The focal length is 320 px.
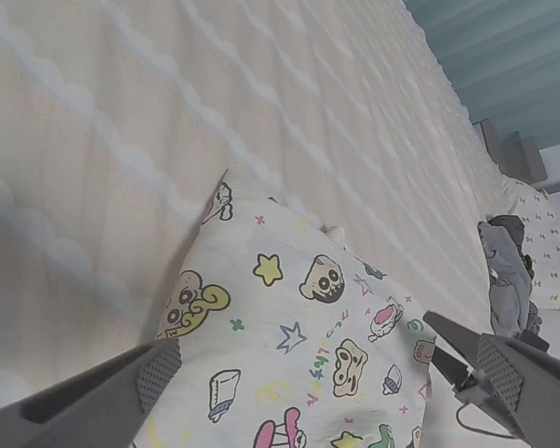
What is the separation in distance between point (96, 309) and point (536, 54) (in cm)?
184.0

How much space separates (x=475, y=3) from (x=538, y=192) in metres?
1.001

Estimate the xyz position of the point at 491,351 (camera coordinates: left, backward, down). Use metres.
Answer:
(-0.063, -0.082, 0.041)

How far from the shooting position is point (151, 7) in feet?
0.752

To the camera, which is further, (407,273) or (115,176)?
(407,273)

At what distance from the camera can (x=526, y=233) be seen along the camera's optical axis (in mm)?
1174

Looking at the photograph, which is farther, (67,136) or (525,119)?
(525,119)

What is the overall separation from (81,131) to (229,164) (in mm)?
116

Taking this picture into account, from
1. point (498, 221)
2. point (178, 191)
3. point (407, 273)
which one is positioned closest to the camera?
point (178, 191)

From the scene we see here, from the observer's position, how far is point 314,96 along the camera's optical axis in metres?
0.367

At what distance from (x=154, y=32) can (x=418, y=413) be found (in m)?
0.425

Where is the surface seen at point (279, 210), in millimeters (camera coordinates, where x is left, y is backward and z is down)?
(1, -244, -10)

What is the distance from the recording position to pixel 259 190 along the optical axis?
0.258m

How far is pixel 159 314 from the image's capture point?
19.5 centimetres

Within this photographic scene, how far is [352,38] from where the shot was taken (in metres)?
0.504

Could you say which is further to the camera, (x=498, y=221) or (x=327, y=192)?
(x=498, y=221)

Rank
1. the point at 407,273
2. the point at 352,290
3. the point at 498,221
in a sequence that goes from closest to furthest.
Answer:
the point at 352,290
the point at 407,273
the point at 498,221

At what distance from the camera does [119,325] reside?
0.576ft

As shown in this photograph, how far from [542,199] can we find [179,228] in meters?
1.796

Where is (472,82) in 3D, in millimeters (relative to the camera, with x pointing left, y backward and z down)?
(-997, -1366, -727)

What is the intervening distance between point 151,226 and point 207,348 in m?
0.087

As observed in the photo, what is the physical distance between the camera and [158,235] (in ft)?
0.684

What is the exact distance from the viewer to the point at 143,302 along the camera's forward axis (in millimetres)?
190
